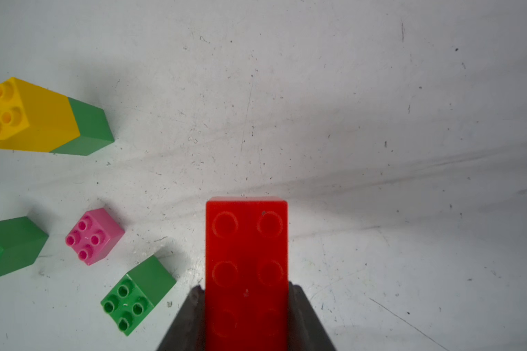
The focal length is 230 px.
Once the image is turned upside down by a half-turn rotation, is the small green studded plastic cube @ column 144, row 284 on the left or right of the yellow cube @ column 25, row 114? Left
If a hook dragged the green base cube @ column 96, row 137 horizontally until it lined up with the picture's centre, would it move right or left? Right
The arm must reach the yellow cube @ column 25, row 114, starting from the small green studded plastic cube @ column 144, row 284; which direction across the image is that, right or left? Left
